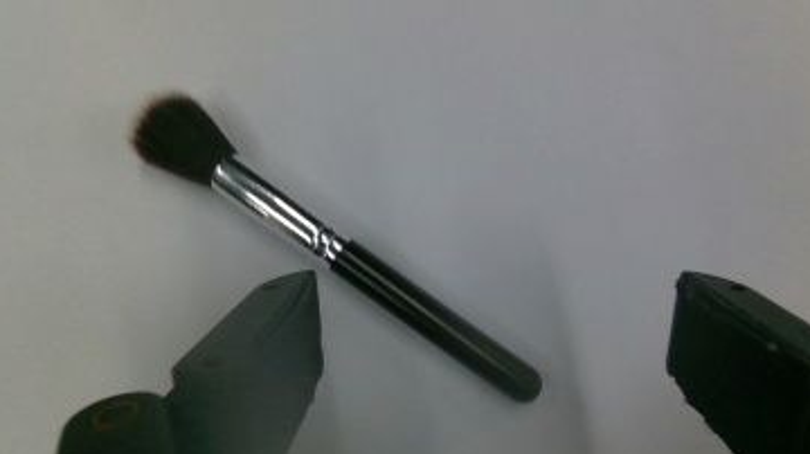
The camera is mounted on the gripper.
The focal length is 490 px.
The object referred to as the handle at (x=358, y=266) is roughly 2.9 inches long.
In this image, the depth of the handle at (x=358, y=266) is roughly 5.9 inches.
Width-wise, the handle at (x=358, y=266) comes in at 0.4 inches.
